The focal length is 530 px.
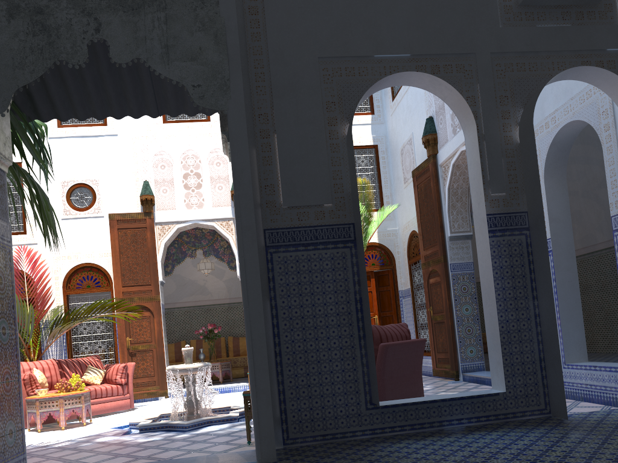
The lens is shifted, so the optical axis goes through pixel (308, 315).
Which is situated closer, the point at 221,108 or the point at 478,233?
the point at 221,108

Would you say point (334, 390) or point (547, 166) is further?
point (547, 166)

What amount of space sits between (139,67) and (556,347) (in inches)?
111

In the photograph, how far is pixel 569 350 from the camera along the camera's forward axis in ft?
12.7

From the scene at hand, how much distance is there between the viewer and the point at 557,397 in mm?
2741

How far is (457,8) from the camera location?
9.45ft

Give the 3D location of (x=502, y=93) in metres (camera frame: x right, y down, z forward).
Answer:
(1.06, -1.21, 2.89)

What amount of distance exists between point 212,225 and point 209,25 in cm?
494

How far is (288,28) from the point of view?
2.76m

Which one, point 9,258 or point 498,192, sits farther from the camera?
point 498,192

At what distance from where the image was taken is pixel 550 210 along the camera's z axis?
3911 mm

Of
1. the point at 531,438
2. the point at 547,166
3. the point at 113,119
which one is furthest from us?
the point at 113,119

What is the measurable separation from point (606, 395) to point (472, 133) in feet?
6.42

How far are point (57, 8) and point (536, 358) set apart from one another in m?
2.86

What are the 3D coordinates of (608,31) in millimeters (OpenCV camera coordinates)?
(1685, -1602, 2979)

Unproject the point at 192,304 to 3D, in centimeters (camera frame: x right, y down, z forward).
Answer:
(-208, -18, 944)

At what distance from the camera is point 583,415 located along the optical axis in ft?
8.98

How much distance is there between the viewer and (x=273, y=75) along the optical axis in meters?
2.73

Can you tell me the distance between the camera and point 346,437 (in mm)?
2674

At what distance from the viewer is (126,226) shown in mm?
7036

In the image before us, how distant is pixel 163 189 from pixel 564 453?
6.38 metres

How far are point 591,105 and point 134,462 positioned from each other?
3.56 meters

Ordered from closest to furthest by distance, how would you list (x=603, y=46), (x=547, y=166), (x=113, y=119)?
(x=603, y=46), (x=547, y=166), (x=113, y=119)
